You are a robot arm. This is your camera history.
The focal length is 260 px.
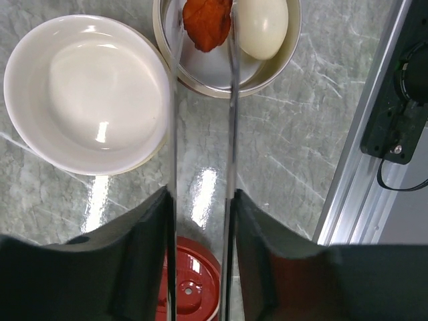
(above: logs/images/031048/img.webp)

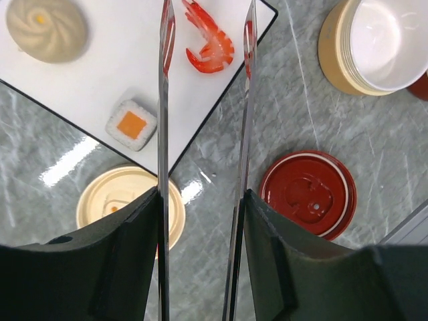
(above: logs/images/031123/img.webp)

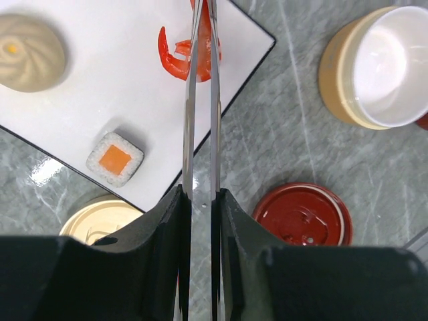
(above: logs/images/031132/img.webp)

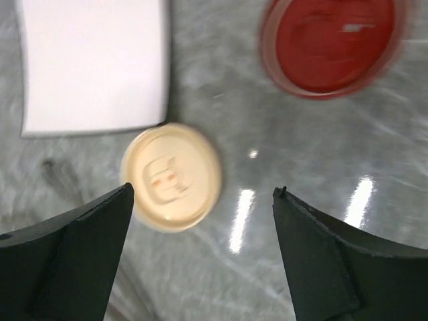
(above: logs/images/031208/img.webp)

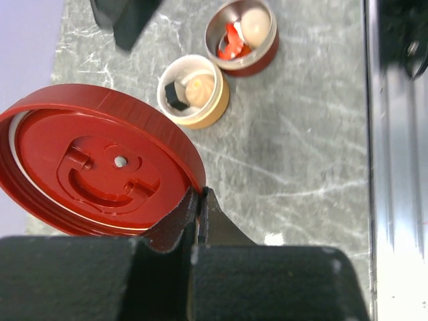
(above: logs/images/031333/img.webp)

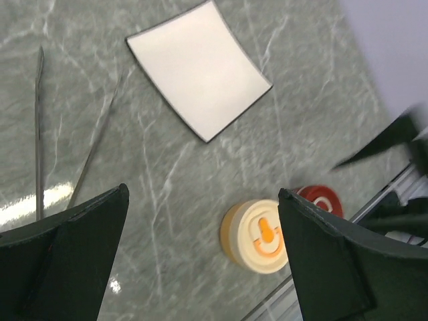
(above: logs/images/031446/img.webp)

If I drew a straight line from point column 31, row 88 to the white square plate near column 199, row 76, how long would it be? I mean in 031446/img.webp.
Roughly 260mm.
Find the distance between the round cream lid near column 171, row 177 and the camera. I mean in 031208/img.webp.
Roughly 298mm.
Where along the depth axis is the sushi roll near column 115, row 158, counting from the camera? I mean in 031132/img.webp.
Roughly 235mm.
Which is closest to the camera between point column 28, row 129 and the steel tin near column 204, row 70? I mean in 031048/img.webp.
Point column 28, row 129.
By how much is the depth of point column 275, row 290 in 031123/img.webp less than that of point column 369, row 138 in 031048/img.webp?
222mm.
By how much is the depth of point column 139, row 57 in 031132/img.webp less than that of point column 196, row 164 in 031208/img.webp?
44mm.
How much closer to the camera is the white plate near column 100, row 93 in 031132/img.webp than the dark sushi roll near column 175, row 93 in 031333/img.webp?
184mm.
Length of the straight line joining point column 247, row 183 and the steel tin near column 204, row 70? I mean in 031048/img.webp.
Roughly 124mm.
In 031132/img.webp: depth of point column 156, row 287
Roughly 79mm.
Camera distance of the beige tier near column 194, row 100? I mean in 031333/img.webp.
Roughly 425mm.
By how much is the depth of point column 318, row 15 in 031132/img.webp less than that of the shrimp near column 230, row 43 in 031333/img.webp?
134mm.
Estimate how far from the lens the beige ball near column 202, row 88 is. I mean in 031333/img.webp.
Roughly 418mm.
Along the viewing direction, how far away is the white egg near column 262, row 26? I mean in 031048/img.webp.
Roughly 205mm.
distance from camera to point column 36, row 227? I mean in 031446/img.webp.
Roughly 87mm.
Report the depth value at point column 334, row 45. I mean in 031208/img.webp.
Roughly 221mm.
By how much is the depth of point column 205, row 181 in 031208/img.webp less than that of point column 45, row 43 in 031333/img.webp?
382mm.
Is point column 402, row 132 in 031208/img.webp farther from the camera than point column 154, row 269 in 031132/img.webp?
Yes.
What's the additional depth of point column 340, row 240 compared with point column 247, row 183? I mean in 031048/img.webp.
Roughly 44mm.
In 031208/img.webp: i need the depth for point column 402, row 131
Roughly 229mm.
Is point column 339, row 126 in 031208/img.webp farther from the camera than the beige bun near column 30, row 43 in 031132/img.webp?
Yes.
